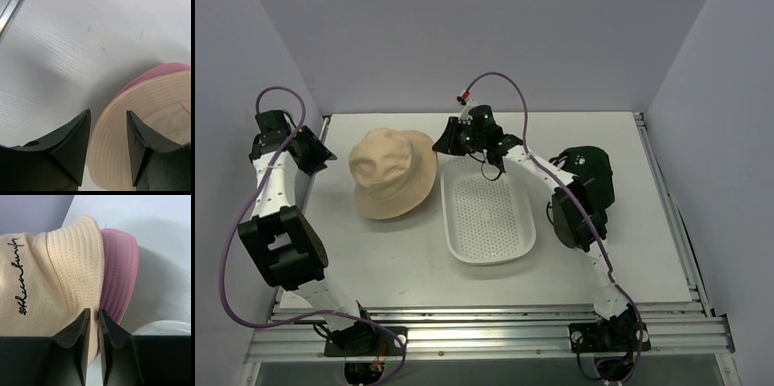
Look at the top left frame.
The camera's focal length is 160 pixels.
1. If I wanted my jaws lined up with the metal rail at pixel column 0, row 17, how far would I slide sideways? Round it.
16 centimeters to the left
2. Tell me the distance from the camera to the metal rail at pixel column 0, row 17. Round it.
~23 centimeters
